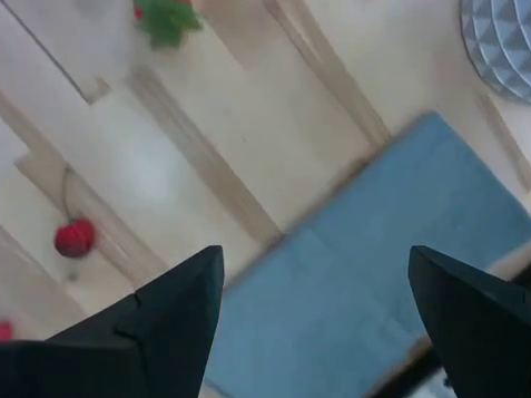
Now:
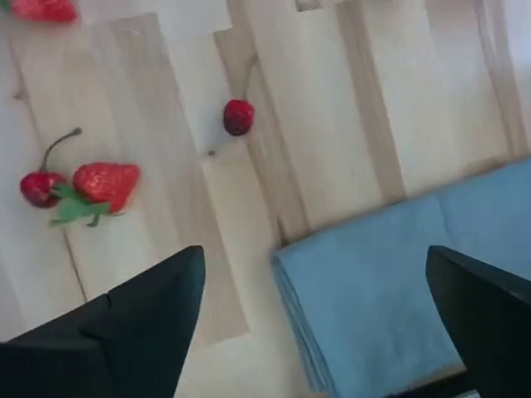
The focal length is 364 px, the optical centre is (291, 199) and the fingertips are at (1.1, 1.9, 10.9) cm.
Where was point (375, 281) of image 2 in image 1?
[285, 328]
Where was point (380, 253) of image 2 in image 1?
[277, 301]
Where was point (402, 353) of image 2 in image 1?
[342, 389]
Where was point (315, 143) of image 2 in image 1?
[167, 222]
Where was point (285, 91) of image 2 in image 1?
[113, 186]
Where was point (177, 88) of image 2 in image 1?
[3, 230]
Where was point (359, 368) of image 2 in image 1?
out of view
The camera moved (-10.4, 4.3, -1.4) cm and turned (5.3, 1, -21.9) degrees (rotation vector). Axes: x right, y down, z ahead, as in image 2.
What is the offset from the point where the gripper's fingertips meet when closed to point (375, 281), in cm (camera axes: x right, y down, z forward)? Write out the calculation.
In image 1: (285, 328)
Lens distortion: small
Without the rotation = (285, 328) rotated by (-5.3, -1, 21.9) degrees = (222, 353)
Shift in x = 222 - 375 = -153 px
Pixels from centre = 222 - 291 = -69 px
Depth = (focal length × move right - pixels from centre × move ahead) / shift = (364 × (-10.4) - (-69) × (-1.4)) / (-153) = (-3785.6 - 96.6) / (-153) = -3882.2 / (-153) = 25.4 cm
Right of the camera = (x - centre x) × depth / focal length = (375 - 291) × 25.4 / 364 = 5.9 cm
Down from the camera = (y - centre y) × depth / focal length = (281 - 199) × 25.4 / 364 = 5.7 cm
Offset = (right, down, depth) - fingertips = (5.9, 5.7, 25.4) - (1.1, 1.9, 10.9) = (4.8, 3.8, 14.5) cm
Between the fingers? no
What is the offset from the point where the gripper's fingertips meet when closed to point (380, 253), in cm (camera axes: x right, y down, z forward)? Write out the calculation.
In image 1: (277, 301)
Lens distortion: small
Without the rotation = (277, 301) rotated by (-5.3, -1, 21.9) degrees = (226, 323)
Shift in x = 226 - 380 = -154 px
Pixels from centre = 226 - 291 = -65 px
Depth = (focal length × move right - pixels from centre × move ahead) / shift = (364 × (-10.4) - (-65) × (-1.4)) / (-154) = (-3785.6 - 91) / (-154) = -3876.6 / (-154) = 25.2 cm
Right of the camera = (x - centre x) × depth / focal length = (380 - 291) × 25.2 / 364 = 6.2 cm
Down from the camera = (y - centre y) × depth / focal length = (253 - 199) × 25.2 / 364 = 3.7 cm
Offset = (right, down, depth) - fingertips = (6.2, 3.7, 25.2) - (1.1, 1.9, 10.9) = (5.1, 1.8, 14.3) cm
Between the fingers? no
